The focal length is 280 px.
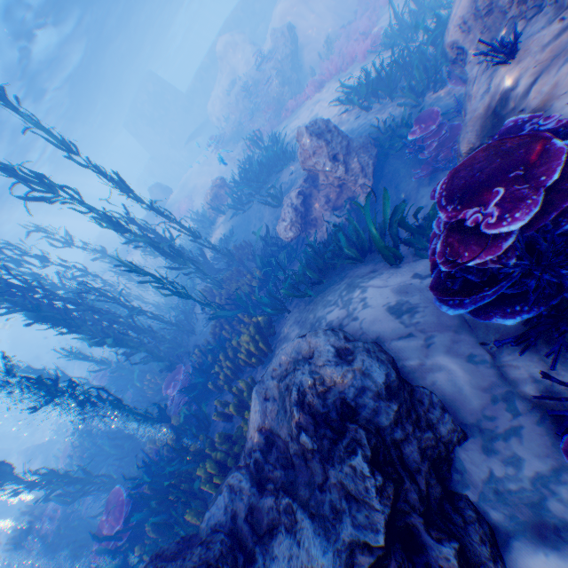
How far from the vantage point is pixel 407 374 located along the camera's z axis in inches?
131

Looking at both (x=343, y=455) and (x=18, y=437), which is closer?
(x=343, y=455)

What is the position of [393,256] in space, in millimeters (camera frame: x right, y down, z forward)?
(2032, -518, 5266)

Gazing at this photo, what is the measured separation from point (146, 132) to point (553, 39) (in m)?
45.0

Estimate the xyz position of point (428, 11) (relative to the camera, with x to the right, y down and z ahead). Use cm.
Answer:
(519, -980, 1023)

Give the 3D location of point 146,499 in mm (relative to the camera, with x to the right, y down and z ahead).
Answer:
(-2765, 4340, 5727)

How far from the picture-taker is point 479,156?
2701 mm

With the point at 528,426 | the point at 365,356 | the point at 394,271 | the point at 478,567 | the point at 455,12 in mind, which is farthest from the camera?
the point at 455,12

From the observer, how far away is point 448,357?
3311 mm

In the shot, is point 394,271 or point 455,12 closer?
point 394,271

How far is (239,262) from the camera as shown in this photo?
11.0 meters

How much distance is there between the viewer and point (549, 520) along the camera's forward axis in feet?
7.47

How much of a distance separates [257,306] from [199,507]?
502 cm

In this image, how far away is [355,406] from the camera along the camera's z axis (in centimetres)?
322

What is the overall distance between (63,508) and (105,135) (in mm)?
48476

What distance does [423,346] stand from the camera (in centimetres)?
356

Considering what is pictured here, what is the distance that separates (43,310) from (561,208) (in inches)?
390

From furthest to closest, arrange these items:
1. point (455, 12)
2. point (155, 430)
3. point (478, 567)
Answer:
point (155, 430)
point (455, 12)
point (478, 567)

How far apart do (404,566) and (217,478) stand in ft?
10.7

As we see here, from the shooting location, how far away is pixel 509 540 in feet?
7.64

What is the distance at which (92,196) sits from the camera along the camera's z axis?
68.3m

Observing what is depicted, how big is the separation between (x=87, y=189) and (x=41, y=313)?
6246 cm

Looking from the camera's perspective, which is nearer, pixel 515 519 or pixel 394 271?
pixel 515 519
